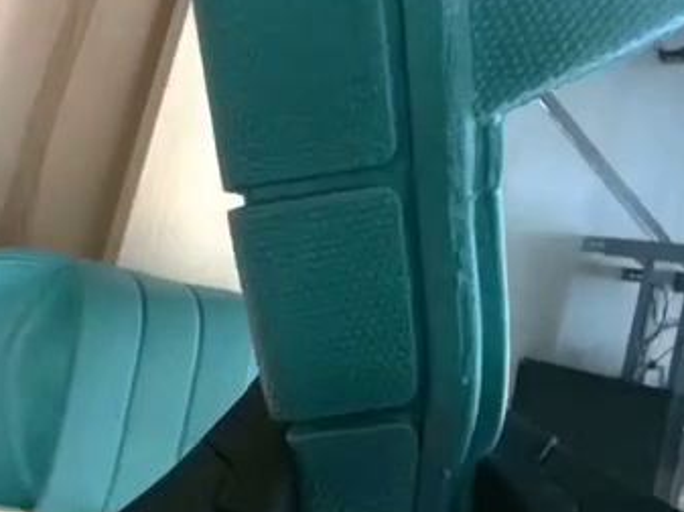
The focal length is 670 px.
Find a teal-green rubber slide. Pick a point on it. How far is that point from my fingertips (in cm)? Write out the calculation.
Where the fingertips would meet: pixel (373, 383), depth ~ 10.9 cm
Teal-green rubber slide: pixel (61, 366), depth ~ 23.7 cm
Ahead = object depth - fingertip depth = 23.7 - 10.9 = 12.8 cm
Right of the fingertips ~ -9.9 cm
Down from the fingertips ~ 1.6 cm
Distance = sqrt(ahead**2 + right**2 + down**2) = sqrt(12.8**2 + (-9.9)**2 + 1.6**2) = 16.3 cm
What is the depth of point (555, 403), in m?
2.477
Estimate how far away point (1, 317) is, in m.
0.230
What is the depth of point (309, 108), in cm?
6.8
